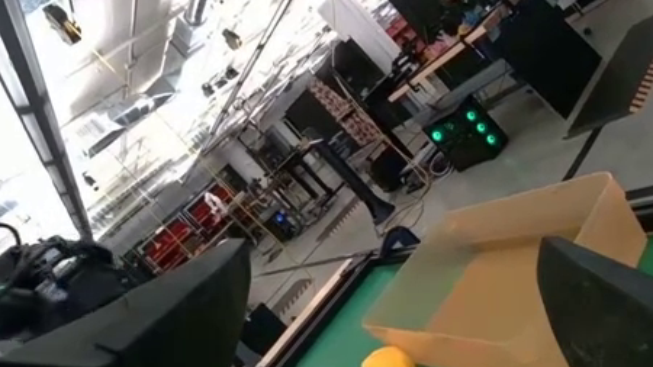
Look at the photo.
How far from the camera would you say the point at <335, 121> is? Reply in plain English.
Roughly 15.2 feet.

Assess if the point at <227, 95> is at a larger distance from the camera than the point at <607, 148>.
yep

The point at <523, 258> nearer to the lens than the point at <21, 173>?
yep

